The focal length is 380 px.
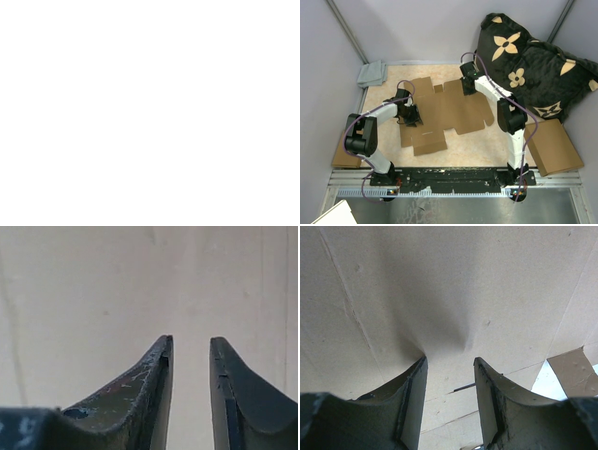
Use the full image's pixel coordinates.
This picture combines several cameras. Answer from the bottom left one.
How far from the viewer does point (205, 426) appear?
27.0cm

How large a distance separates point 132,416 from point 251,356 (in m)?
0.18

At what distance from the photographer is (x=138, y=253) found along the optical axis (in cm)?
23.1

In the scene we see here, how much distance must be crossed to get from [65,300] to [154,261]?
63 mm

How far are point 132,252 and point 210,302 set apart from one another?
5.8cm

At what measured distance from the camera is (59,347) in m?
0.26

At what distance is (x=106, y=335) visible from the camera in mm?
254

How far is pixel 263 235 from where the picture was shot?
8.51 inches

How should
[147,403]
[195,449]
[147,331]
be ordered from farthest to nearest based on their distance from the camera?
1. [195,449]
2. [147,331]
3. [147,403]

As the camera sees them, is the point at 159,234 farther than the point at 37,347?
No

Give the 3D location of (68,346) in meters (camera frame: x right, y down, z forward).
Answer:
(-0.053, 0.005, 0.261)

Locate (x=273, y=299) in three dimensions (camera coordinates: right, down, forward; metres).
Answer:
(0.078, -0.024, 0.230)

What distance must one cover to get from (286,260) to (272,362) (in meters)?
0.07

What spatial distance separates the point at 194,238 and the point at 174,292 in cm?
3.6

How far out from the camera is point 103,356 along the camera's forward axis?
0.854ft

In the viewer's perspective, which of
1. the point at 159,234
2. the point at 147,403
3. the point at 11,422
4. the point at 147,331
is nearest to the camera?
the point at 11,422

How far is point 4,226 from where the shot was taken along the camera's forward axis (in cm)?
23.7

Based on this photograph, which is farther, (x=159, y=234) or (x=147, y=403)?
(x=159, y=234)

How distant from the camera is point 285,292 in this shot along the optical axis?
0.23 m

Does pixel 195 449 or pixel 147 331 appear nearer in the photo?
pixel 147 331

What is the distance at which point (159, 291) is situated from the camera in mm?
238

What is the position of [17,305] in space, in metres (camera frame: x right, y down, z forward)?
(-0.084, -0.022, 0.255)

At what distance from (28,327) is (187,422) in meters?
0.12
